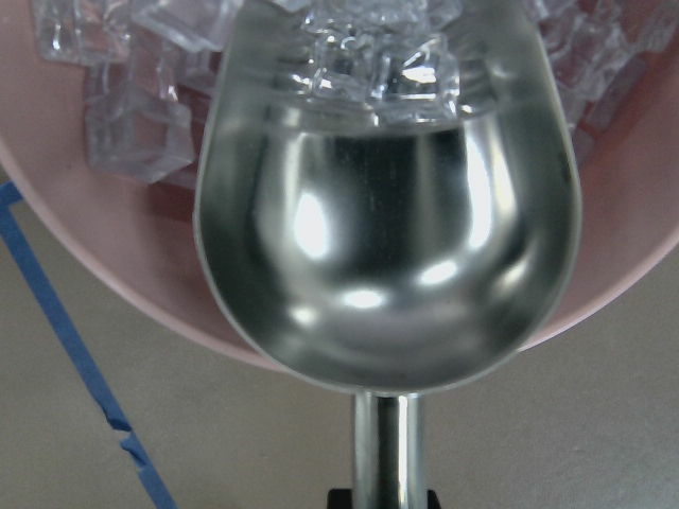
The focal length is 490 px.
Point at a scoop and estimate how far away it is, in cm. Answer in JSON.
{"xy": [387, 257], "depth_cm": 14.3}
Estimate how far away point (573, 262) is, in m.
0.146
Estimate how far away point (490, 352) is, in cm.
13.2
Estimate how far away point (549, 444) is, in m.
0.244
